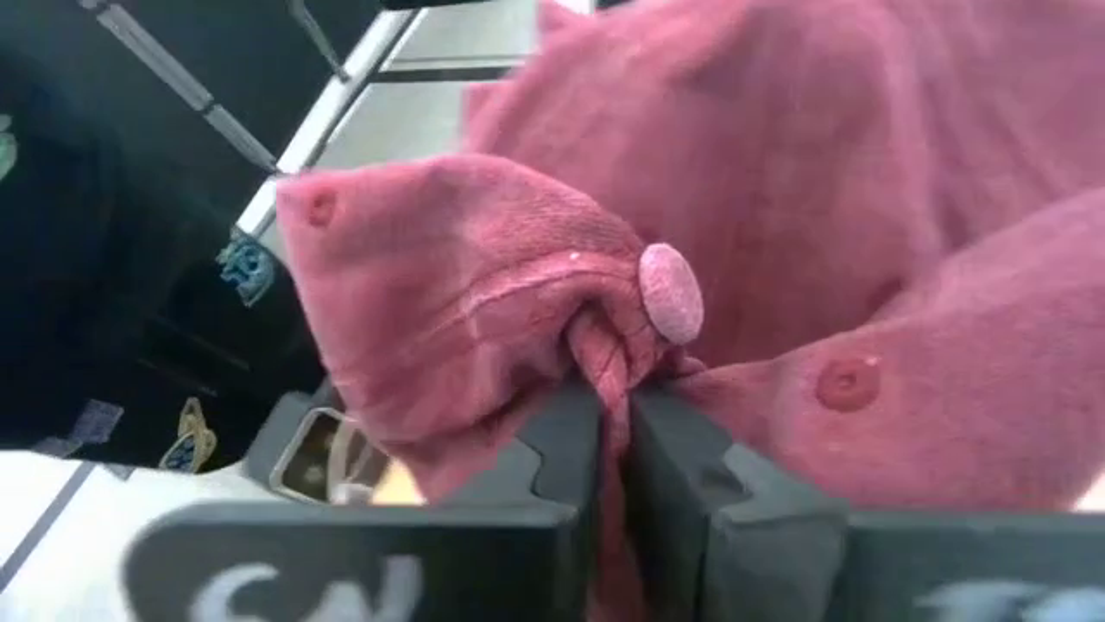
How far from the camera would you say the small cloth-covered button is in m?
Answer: 0.101 metres from the camera.
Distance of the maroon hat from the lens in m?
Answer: The maroon hat sits about 0.106 metres away.
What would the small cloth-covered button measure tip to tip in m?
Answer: It's 0.019 metres long.
